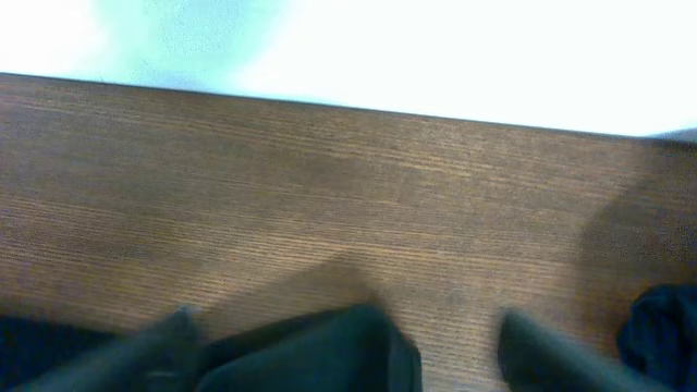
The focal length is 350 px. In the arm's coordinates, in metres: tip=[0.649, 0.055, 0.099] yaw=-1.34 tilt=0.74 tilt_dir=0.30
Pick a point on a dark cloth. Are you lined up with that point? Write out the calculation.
Dark cloth: at (657, 338)
Spot straight below the gripper: (358, 316)
Offset right in the image: about 0.131 m
Offset up in the image: about -0.008 m
Image right, in the arm's axes = (cos(yaw), sin(yaw)) = (cos(-1.34), sin(-1.34)) = (0.229, -0.973)
Image up, in the arm's axes = (-sin(yaw), cos(yaw)) = (0.973, 0.229)
Move = offset right * image right + offset up * image up = 0.131 * (0.229, -0.973) + (-0.008) * (0.973, 0.229) = (0.022, -0.129) m
New position = tip + move = (0.649, 0.055) + (0.022, -0.129) = (0.671, -0.074) m
Distance to move = sqrt(0.022^2 + (-0.129)^2) = 0.131 m
Lined up (within 0.02 m)? 0.131 >= 0.02, so no
